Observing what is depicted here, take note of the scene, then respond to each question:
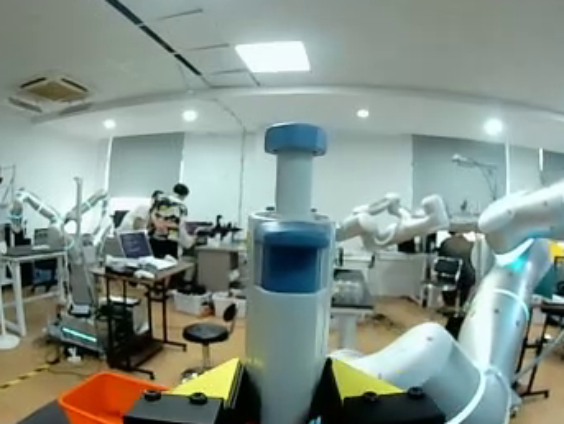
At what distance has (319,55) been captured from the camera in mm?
2934

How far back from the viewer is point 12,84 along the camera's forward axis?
2962 mm

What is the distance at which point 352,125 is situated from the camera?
4937 mm

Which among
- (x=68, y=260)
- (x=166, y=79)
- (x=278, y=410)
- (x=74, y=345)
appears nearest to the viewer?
(x=278, y=410)

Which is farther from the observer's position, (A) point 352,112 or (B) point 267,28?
(A) point 352,112

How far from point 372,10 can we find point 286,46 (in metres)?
0.86

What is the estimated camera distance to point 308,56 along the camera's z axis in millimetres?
2990

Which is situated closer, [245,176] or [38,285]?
[38,285]

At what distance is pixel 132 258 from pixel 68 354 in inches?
38.76

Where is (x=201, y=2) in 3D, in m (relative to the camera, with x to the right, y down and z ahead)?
(-0.557, -1.477, 2.084)

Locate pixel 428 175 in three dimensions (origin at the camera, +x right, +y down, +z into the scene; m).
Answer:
(2.248, -0.590, 5.038)

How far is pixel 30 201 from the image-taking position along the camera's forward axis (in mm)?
2272

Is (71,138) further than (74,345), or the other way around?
(71,138)

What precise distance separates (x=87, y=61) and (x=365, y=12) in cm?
257.9

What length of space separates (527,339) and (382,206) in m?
1.46

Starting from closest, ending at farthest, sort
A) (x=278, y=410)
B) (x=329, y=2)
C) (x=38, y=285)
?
(x=278, y=410), (x=329, y=2), (x=38, y=285)

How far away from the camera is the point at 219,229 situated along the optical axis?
458.5cm

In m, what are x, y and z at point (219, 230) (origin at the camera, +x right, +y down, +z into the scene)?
(-0.829, 0.249, 4.591)

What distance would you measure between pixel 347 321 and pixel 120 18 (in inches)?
102.61

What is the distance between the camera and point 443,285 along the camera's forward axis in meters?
3.20

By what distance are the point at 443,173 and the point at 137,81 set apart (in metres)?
4.47

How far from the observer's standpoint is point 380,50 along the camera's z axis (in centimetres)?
272.2

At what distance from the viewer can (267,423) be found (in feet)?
0.29
